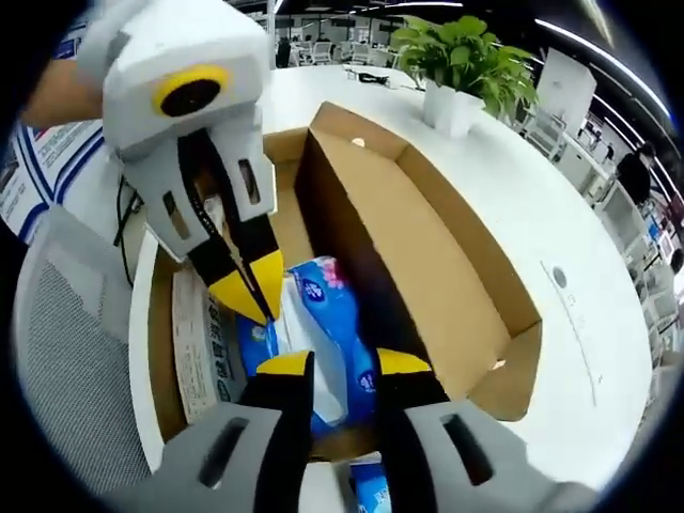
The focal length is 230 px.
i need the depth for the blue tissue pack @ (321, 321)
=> ~5.7 inches
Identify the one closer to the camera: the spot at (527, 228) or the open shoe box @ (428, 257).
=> The open shoe box @ (428, 257)
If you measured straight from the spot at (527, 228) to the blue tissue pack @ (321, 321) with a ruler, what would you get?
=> ~14.8 inches
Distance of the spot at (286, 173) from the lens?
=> ~10.8 inches
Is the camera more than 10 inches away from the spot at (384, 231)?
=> No
